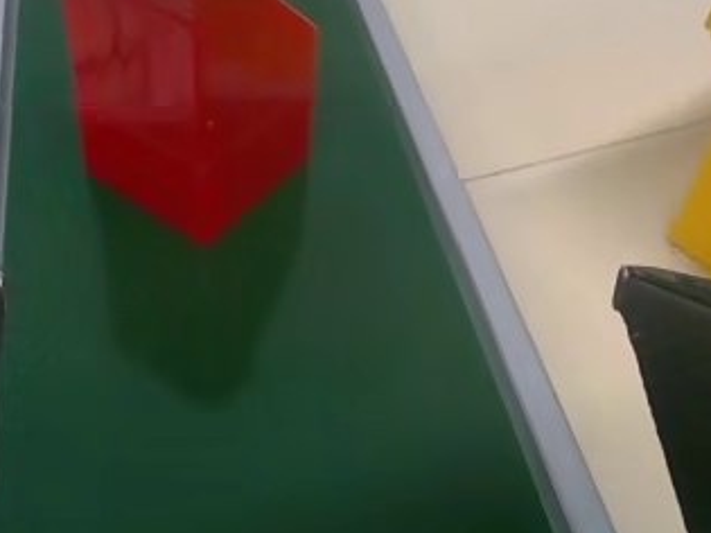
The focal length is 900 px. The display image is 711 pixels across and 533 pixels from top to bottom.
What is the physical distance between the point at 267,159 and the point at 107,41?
37mm

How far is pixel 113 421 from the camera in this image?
5.42 inches

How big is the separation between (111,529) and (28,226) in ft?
0.210

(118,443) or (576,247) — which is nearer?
(118,443)

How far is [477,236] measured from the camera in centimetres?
17.1

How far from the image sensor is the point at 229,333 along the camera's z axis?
0.151m

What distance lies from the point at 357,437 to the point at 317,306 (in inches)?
1.02

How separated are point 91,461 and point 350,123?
0.298 ft

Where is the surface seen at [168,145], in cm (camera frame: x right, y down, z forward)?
(-3.3, -2.1, 15.5)

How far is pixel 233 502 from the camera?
5.17 inches

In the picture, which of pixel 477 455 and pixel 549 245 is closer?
pixel 477 455

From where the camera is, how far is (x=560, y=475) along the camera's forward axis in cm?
13.9

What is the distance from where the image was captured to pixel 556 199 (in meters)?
0.283

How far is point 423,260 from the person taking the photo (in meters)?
0.165

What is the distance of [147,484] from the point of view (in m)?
0.132

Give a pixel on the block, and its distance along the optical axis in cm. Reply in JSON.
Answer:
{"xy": [181, 37], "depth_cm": 13.9}

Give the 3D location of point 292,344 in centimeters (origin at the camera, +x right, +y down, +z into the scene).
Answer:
(-1.1, 1.3, 15.1)

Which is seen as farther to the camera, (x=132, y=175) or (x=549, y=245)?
(x=549, y=245)
